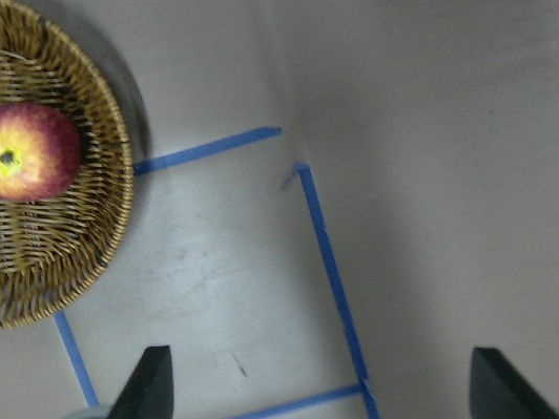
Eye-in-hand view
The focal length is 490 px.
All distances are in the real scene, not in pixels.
straight-line distance the spot at pixel (405, 413) to the spot at pixel (59, 144): 366 millimeters
Euclidean distance the spot at pixel (291, 128) to the spot at pixel (419, 13): 131 millimeters
depth at the spot at pixel (419, 13): 373 millimeters
viewer distance to the spot at pixel (405, 413): 446 millimeters
the spot at pixel (291, 128) z-depth: 390 millimeters
distance from camera to the spot at pixel (276, 82): 381 millimeters
the spot at pixel (91, 187) depth from viewpoint: 389 millimeters
